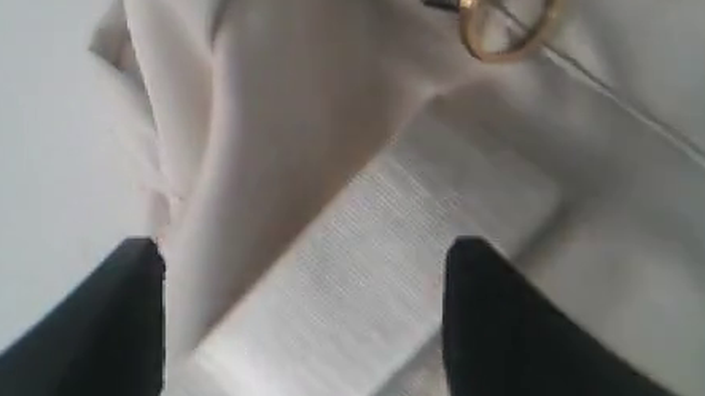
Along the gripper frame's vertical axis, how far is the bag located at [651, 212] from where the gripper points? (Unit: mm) down by 35 mm
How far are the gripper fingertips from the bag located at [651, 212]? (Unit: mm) about 134 mm
